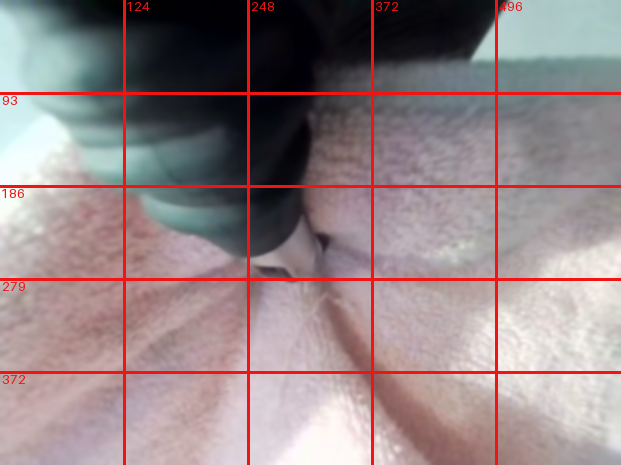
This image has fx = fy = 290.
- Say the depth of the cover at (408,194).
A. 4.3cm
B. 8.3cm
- B
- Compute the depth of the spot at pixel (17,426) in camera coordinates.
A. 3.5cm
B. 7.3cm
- B
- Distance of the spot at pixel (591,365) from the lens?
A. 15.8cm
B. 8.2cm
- B
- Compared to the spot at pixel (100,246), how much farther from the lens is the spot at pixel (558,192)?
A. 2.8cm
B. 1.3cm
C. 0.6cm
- A
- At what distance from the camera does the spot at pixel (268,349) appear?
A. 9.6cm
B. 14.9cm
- A
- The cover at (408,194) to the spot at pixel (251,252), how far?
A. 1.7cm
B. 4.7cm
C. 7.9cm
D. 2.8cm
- B
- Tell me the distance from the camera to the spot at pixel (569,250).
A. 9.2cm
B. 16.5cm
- A
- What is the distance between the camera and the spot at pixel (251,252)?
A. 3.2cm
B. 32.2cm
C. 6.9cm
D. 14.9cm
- C
